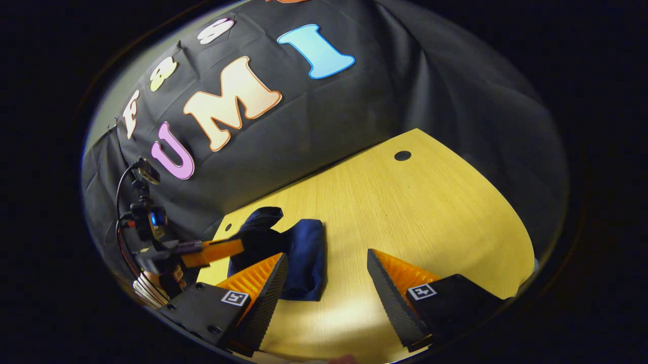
Of the jeans located at x=304, y=258 and the surface at x=429, y=154, the lower depth value goes to the jeans located at x=304, y=258.
In camera coordinates, the wooden table located at x=430, y=212 has a depth of 0.291 m.
As the crow flies, the wooden table located at x=430, y=212 to the jeans located at x=304, y=258 is 0.292 m.
The distance between the lens and the surface at x=329, y=184 is 0.575 m.
The front-to-back separation from the surface at x=280, y=302 back to the surface at x=215, y=117 is 0.183 m.
The camera's distance to the surface at x=355, y=298 comes out to 0.234 m.
Along the camera's viewing axis, the surface at x=313, y=186 is 0.623 m out.
